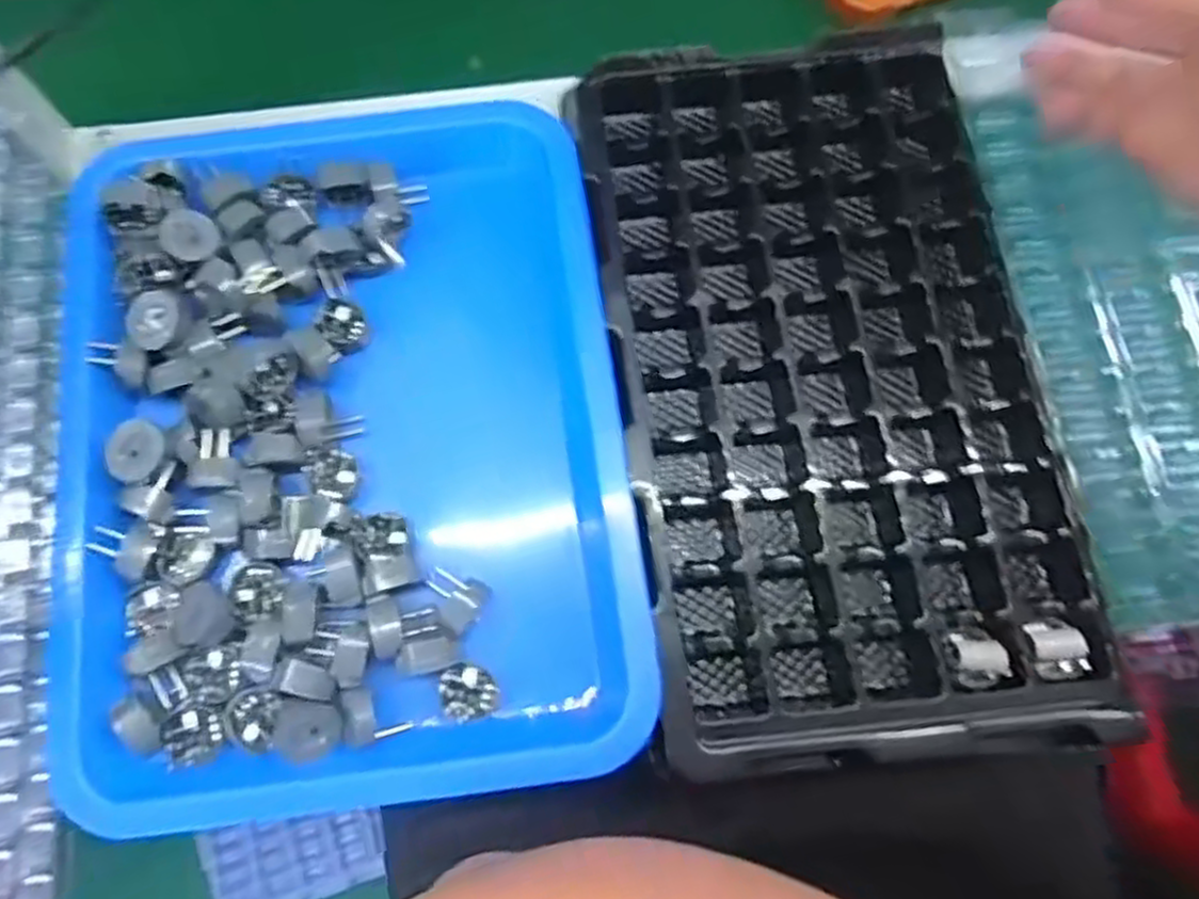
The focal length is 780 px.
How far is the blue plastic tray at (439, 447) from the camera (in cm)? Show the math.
Edges: (355, 111), (355, 810)
Real size ≈ 34.2 cm
Size in pixels = 810 - 111 = 699 px
Distance from the camera = focal length × real size / size in pixels = 780 × 34.2 / 699 = 38.2 cm
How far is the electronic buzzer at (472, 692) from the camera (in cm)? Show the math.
Edges: (437, 693), (500, 693)
Real size ≈ 2.9 cm
Size in pixels = 500 - 437 = 63 px
Distance from the camera = focal length × real size / size in pixels = 780 × 2.9 / 63 = 35.9 cm
